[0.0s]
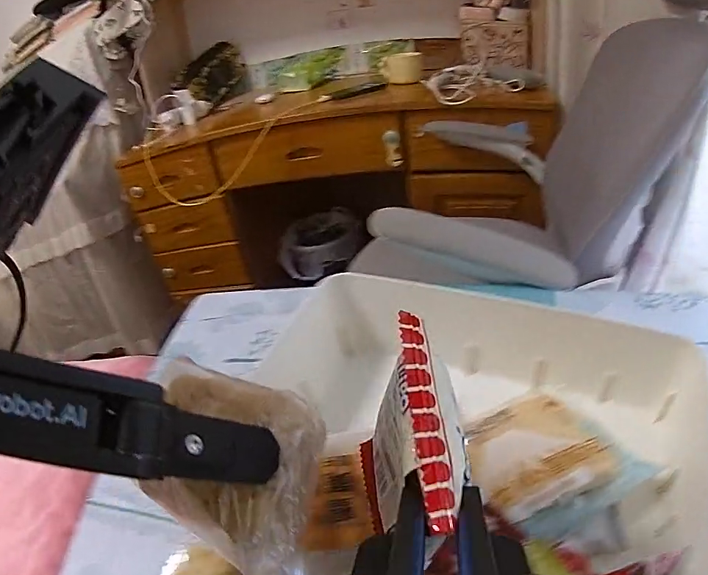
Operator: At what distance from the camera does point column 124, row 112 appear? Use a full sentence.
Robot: The range from the camera to point column 124, row 112 is 1.258 m.
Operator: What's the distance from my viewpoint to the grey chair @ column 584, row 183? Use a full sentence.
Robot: From where the picture was taken, the grey chair @ column 584, row 183 is about 0.632 m away.
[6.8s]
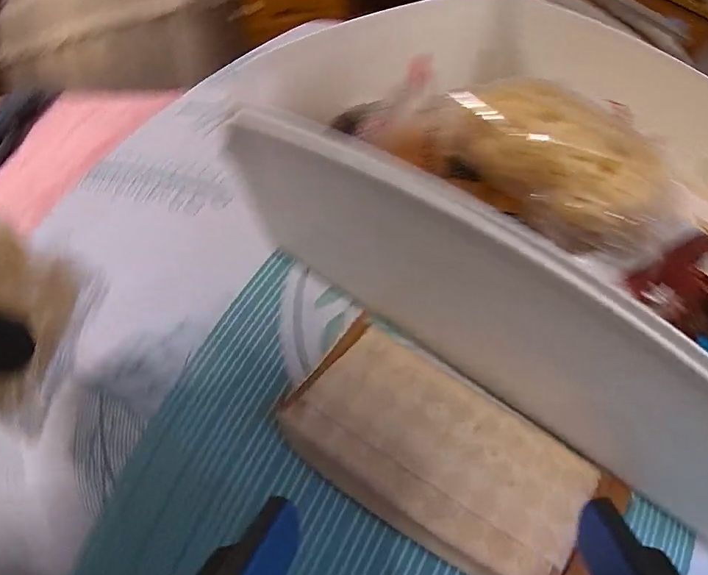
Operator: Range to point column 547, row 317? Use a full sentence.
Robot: The camera is separated from point column 547, row 317 by 0.112 m.
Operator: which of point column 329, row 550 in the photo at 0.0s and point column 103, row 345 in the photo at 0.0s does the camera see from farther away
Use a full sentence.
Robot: Measured from the camera, the farther of point column 329, row 550 in the photo at 0.0s and point column 103, row 345 in the photo at 0.0s is point column 103, row 345 in the photo at 0.0s.
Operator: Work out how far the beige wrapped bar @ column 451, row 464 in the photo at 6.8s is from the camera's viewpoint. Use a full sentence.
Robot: The beige wrapped bar @ column 451, row 464 in the photo at 6.8s sits 0.147 m from the camera.
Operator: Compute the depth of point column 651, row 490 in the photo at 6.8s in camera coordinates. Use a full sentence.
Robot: Measured from the camera, point column 651, row 490 in the photo at 6.8s is 0.126 m away.
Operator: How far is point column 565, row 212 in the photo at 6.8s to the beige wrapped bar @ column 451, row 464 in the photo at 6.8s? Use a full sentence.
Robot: The estimated distance from the beige wrapped bar @ column 451, row 464 in the photo at 6.8s to point column 565, row 212 in the photo at 6.8s is 0.101 m.
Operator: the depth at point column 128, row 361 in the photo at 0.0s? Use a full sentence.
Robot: Relative to the camera, point column 128, row 361 in the photo at 0.0s sits at a depth of 0.730 m.
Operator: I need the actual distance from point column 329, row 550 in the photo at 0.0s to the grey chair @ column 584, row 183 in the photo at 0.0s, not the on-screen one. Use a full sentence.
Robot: Taking depth into account, point column 329, row 550 in the photo at 0.0s and the grey chair @ column 584, row 183 in the photo at 0.0s are 0.634 m apart.
